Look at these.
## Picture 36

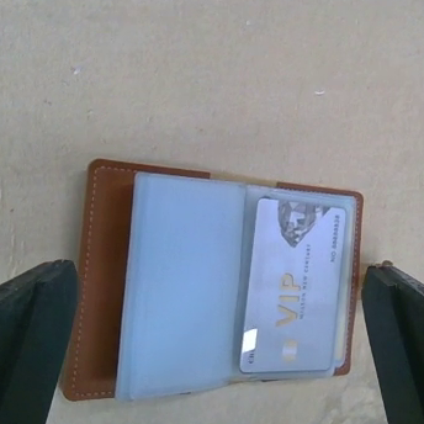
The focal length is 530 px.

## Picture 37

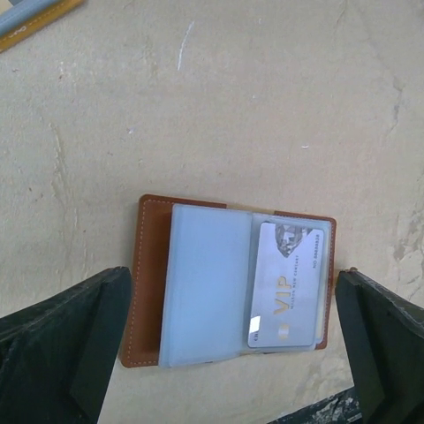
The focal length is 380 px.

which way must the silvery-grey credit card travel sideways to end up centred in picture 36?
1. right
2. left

2.

